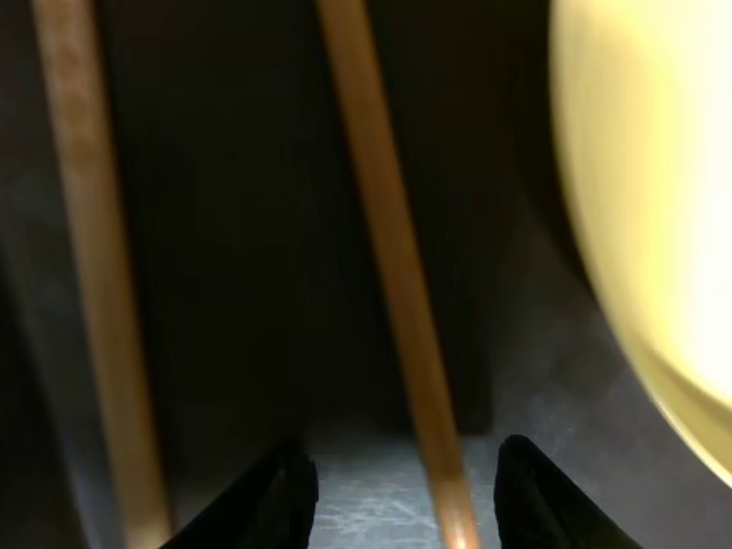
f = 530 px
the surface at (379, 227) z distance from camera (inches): 3.6
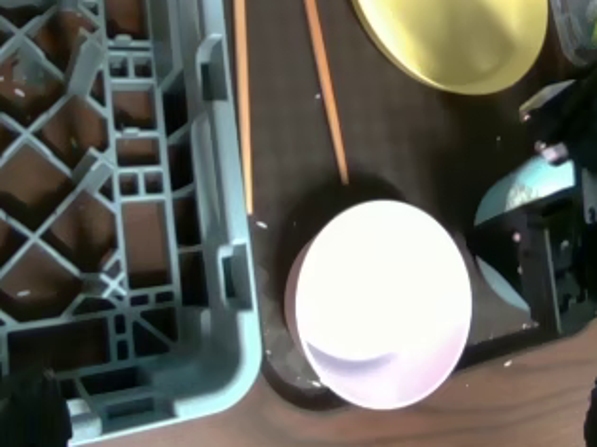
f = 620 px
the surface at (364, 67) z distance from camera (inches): 16.7
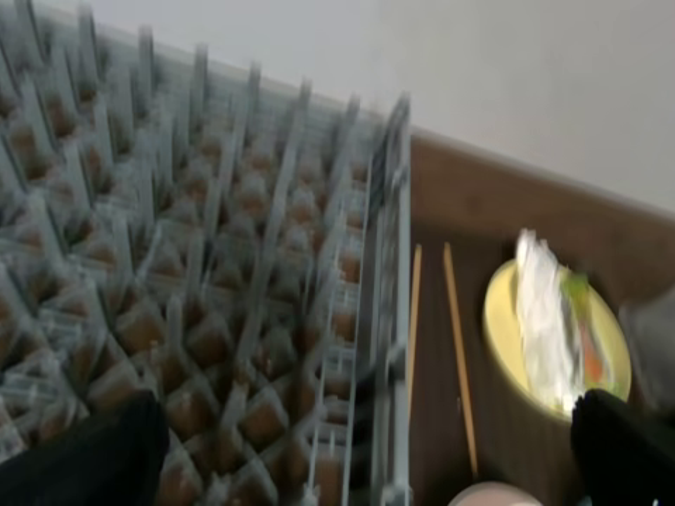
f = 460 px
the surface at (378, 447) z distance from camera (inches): 12.4
